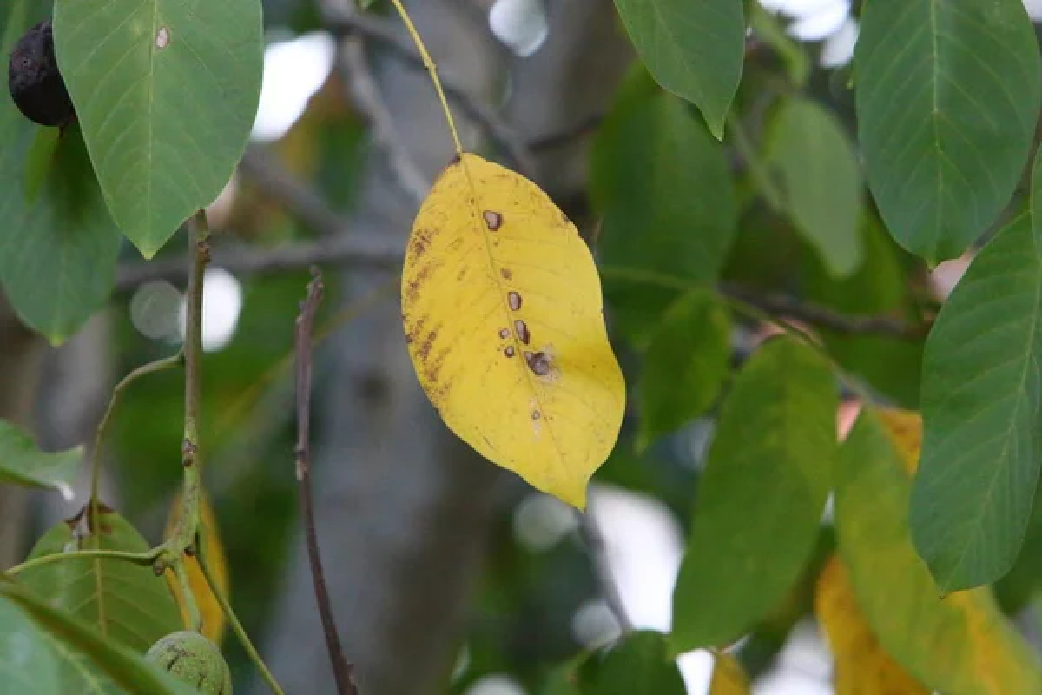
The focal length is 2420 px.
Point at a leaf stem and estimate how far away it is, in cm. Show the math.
Location: (110, 414)
Opposite edges: (91, 515), (178, 351)
Size in pixels = √((178 - 91)² + (515 - 351)²) = 186 px
Physical size ≈ 5.8 cm
Distance from the camera = focal length · physical size / size in pixels = 2420 · 5.8 / 186 = 75.5 cm
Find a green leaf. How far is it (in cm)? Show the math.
Location: (759, 494)
Opposite edges: (711, 643), (804, 348)
Size in pixels = √((804 - 711)² + (643 - 348)²) = 309 px
Physical size ≈ 11.4 cm
Distance from the camera = focal length · physical size / size in pixels = 2420 · 11.4 / 309 = 89.3 cm
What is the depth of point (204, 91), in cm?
69.6
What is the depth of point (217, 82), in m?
0.694
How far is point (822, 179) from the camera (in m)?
1.145
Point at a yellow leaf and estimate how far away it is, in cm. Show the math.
Location: (513, 329)
Opposite edges: (454, 162), (575, 506)
Size in pixels = √((575 - 454)² + (506 - 162)²) = 365 px
Physical size ≈ 10.8 cm
Distance from the camera = focal length · physical size / size in pixels = 2420 · 10.8 / 365 = 71.6 cm
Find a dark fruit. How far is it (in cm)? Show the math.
Location: (39, 79)
Opposite edges: (28, 32), (49, 124)
Size in pixels = √((49 - 28)² + (124 - 32)²) = 94 px
Physical size ≈ 3.0 cm
Distance from the camera = focal length · physical size / size in pixels = 2420 · 3.0 / 94 = 77.2 cm
